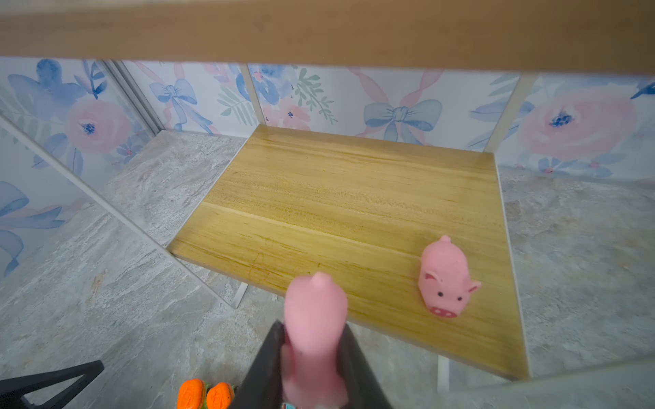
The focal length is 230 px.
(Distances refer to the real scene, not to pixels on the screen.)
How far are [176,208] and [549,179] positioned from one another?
2.356 feet

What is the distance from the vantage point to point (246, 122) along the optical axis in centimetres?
59.9

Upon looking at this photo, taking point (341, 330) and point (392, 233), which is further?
point (392, 233)

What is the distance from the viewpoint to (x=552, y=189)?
40.1 cm

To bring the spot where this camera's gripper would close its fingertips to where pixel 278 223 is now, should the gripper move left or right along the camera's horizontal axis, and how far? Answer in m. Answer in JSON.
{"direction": "left", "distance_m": 0.029}

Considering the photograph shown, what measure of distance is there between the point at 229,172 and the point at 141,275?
27.5 cm

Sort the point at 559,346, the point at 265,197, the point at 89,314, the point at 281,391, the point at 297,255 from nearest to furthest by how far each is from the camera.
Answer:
the point at 281,391 → the point at 297,255 → the point at 265,197 → the point at 559,346 → the point at 89,314

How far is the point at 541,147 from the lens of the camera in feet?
1.38

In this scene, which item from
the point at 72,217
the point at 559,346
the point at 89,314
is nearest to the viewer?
the point at 559,346

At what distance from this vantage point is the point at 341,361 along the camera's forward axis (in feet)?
0.25

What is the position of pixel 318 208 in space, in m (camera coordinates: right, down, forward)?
(0.008, 0.004, 0.230)

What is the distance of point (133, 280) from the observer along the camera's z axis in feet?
1.29

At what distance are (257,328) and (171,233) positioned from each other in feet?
0.83

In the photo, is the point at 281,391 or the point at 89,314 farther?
the point at 89,314

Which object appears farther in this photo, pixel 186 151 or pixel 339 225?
pixel 186 151

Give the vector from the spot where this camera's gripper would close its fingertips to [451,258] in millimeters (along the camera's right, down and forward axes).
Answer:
(98, -15, 62)

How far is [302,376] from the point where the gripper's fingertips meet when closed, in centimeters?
1.7

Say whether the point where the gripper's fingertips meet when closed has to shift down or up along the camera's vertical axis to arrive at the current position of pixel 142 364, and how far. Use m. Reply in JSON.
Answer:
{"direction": "down", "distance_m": 0.156}

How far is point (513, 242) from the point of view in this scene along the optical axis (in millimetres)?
354

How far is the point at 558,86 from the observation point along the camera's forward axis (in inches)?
13.86

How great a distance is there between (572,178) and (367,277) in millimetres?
492

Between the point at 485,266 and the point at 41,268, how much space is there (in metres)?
0.70

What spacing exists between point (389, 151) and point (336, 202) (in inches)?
3.66

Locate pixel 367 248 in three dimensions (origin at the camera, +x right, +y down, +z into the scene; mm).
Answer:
(50, 36, 197)

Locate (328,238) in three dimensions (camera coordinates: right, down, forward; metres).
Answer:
(0.017, 0.029, 0.207)

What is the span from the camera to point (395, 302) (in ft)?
0.55

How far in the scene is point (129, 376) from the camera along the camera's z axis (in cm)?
30.8
